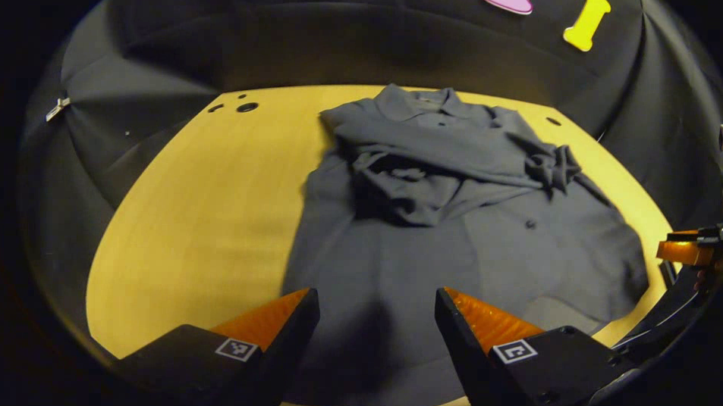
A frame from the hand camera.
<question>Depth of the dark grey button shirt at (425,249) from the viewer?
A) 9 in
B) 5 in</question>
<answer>A</answer>
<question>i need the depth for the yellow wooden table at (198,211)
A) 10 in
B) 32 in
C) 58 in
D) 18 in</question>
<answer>A</answer>
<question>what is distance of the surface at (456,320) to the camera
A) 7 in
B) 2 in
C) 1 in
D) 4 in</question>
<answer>D</answer>
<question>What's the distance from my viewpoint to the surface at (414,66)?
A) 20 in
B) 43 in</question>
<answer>A</answer>
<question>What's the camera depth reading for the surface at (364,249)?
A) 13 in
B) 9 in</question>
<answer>B</answer>
